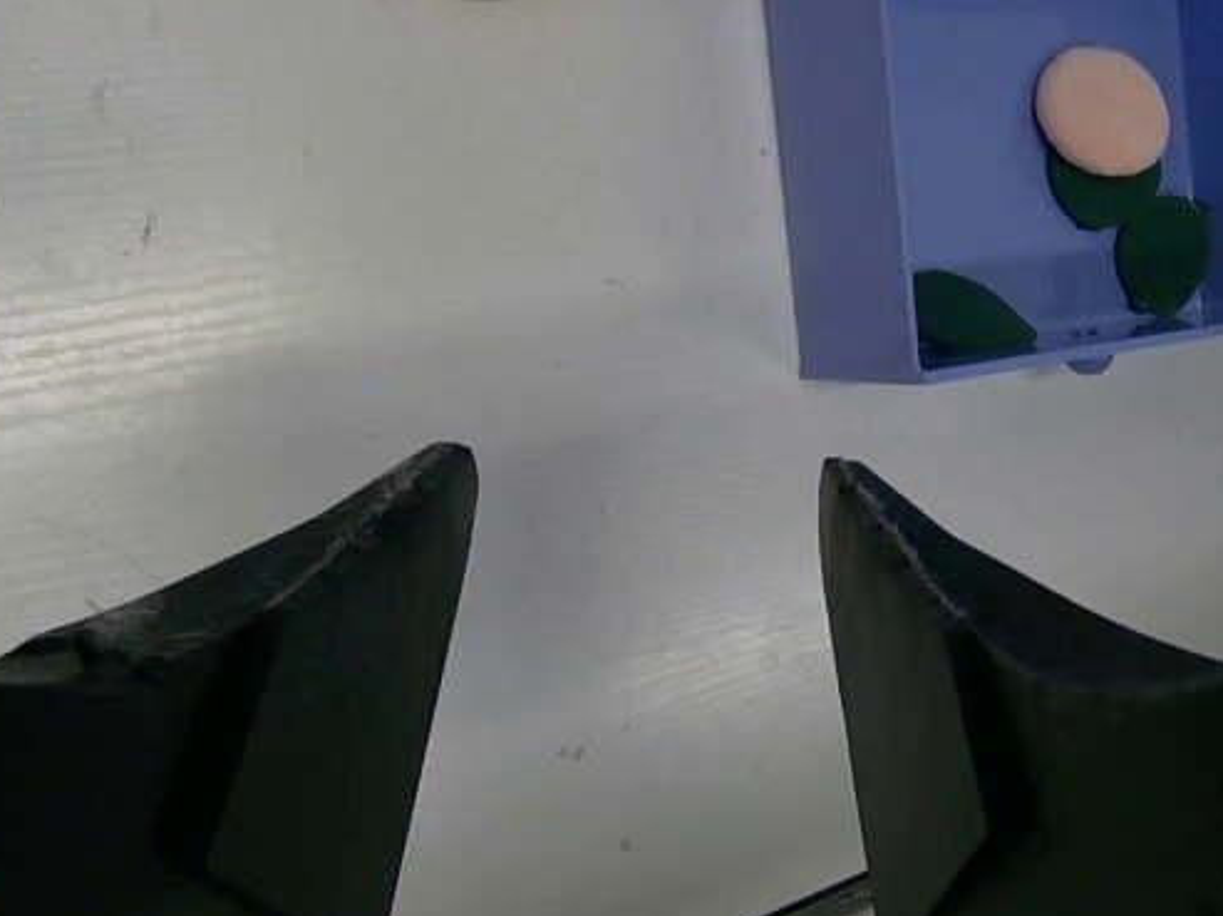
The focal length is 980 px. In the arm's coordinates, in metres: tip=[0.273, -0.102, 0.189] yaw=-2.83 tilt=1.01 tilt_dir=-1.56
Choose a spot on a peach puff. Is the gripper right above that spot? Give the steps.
Peach puff: pixel (1102, 107)
Spot straight below the gripper: (428, 445)
Gap right in the picture ≈ 0.265 m
Gap up in the picture ≈ 0.138 m
Picture right, in the arm's axes = (cos(yaw), sin(yaw)) = (cos(-2.83), sin(-2.83)) = (-0.952, -0.307)
Picture up, in the arm's axes = (-sin(yaw), cos(yaw)) = (0.307, -0.952)
Move = gap right × picture right + gap up × picture up = 0.265 × (-0.952, -0.307) + 0.138 × (0.307, -0.952) = (-0.210, -0.213) m
Target = tip + move = (0.273, -0.102) + (-0.210, -0.213) = (0.063, -0.315) m
Length of the move = √((-0.210)² + (-0.213)²) = 0.299 m
Lined up (within 0.02 m)? 0.299 ≥ 0.02, so no
